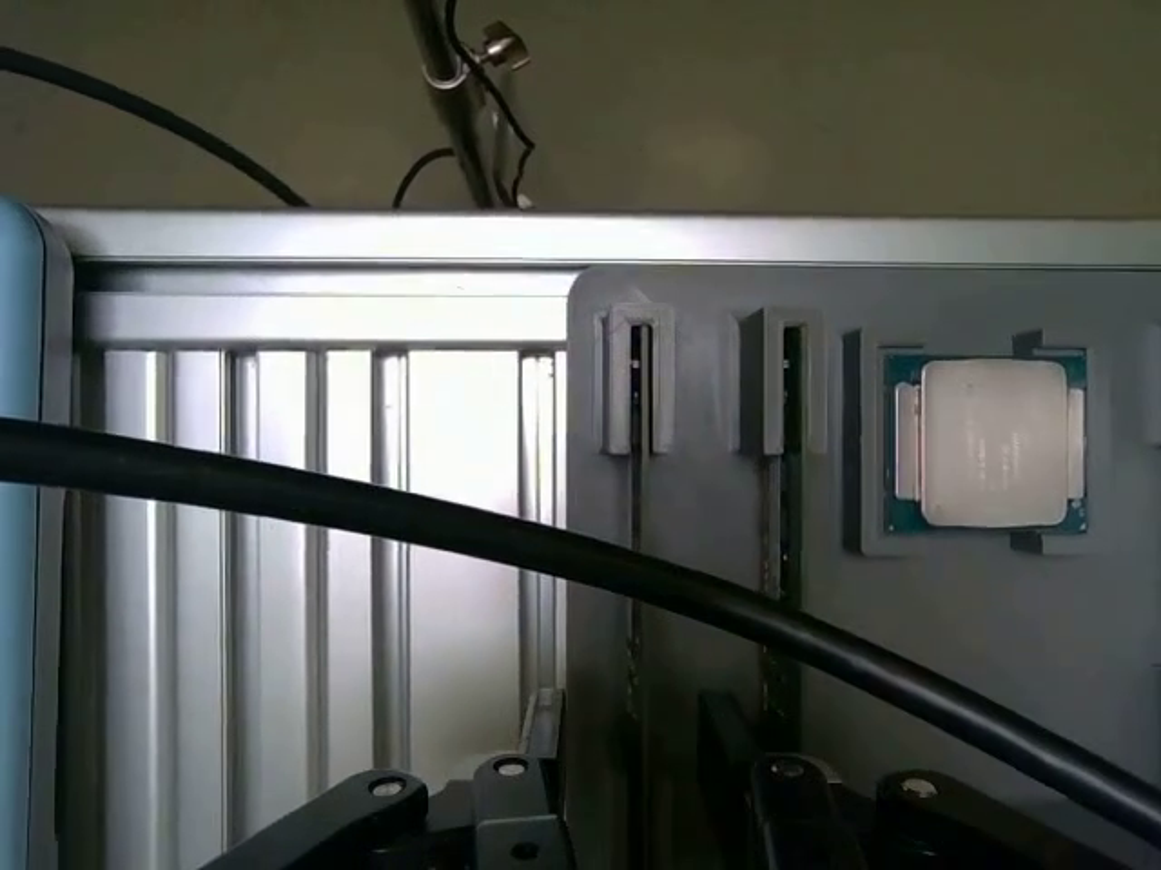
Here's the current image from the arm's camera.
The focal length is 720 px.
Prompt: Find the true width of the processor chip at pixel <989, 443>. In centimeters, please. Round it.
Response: 5 cm or so.

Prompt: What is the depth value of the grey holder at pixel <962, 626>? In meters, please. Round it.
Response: That's 0.19 m.

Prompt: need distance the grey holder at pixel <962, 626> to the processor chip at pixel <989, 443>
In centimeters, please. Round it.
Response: 5 cm or so.

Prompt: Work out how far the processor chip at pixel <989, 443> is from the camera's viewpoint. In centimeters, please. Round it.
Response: It's roughly 18 cm from the lens.

